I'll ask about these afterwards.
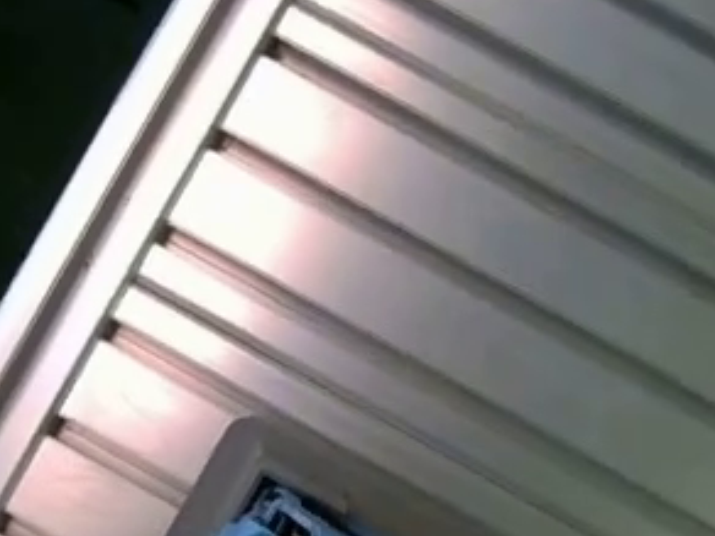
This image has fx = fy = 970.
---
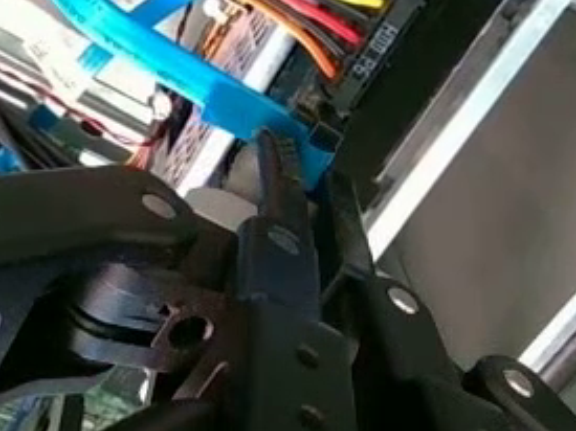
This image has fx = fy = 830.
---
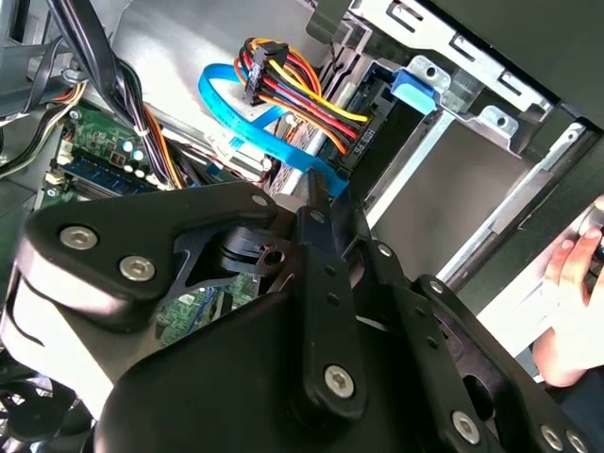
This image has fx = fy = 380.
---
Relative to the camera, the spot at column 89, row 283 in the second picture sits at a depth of 11 centimetres.
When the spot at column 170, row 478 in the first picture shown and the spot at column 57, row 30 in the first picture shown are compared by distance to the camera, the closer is the spot at column 170, row 478 in the first picture shown.
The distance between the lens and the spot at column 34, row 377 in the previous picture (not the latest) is 10 centimetres.
